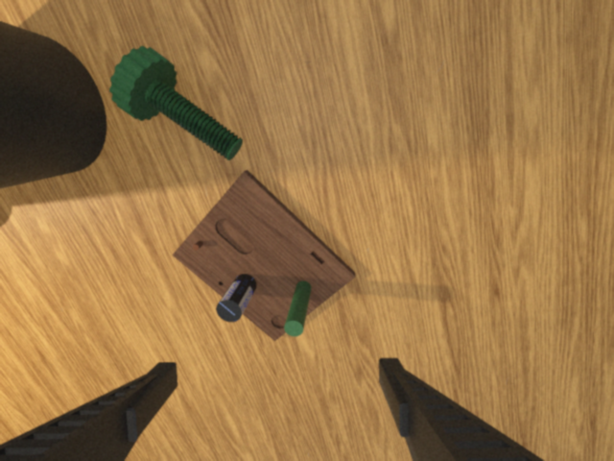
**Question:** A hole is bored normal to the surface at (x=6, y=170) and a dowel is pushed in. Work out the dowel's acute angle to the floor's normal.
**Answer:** Around 88°.

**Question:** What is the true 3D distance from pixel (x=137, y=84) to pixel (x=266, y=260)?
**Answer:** Around 6.3in.

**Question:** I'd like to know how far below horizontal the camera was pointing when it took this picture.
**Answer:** Around 69°.

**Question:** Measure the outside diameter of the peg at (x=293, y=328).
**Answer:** Around 0.6in.

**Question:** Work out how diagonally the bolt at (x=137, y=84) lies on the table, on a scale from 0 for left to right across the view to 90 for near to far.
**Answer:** Around 35°.

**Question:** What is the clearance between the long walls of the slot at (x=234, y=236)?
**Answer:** Around 0.7in.

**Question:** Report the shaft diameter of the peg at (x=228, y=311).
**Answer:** Around 0.9in.

